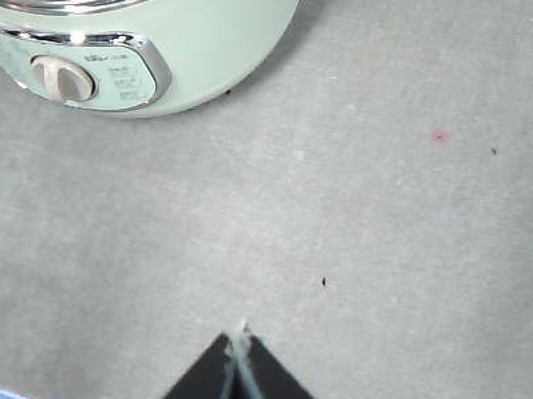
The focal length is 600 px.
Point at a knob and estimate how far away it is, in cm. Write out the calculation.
Location: (66, 82)
Opposite edges: (32, 71), (93, 91)
Apparent size = √((93 - 32)² + (91 - 71)²) = 64 px
Actual size ≈ 3.8 cm
Depth = focal length · actual size / apparent size = 600 · 3.8 / 64 = 35.6 cm
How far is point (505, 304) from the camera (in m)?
0.384
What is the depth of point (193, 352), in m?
0.401
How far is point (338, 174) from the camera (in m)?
0.428
